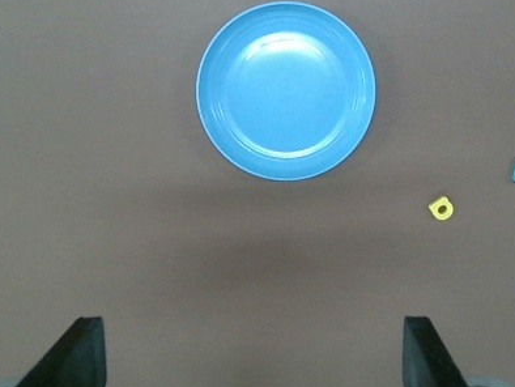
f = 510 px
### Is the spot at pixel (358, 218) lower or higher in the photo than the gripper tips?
Higher

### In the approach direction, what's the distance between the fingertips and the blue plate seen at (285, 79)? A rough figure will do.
About 42 centimeters

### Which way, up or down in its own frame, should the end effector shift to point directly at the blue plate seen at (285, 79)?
Up

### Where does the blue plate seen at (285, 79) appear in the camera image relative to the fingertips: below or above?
Above

